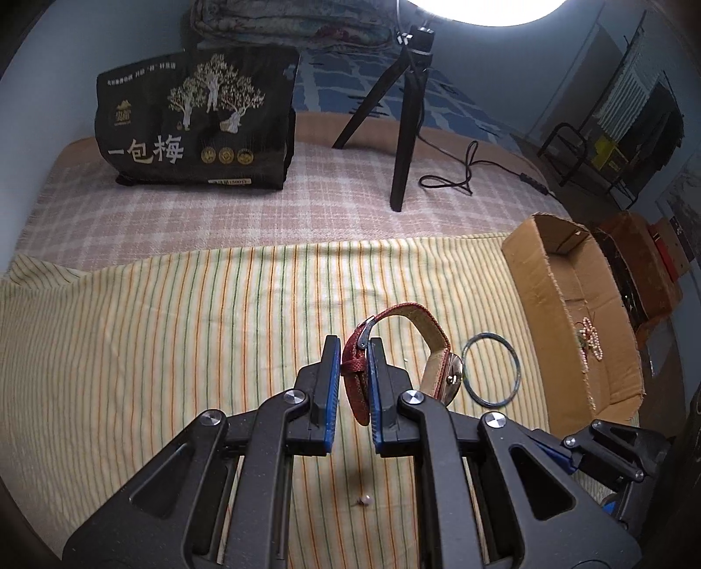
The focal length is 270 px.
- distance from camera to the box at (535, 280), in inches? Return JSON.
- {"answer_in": 9.0}
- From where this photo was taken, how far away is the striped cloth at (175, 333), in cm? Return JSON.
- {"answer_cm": 17.1}
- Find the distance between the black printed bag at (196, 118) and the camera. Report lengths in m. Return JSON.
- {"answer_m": 0.190}
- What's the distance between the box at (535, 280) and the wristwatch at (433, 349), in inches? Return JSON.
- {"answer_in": 6.8}
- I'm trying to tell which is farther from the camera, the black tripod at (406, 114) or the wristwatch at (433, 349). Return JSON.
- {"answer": "black tripod"}
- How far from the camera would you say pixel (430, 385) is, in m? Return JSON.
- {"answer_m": 0.124}
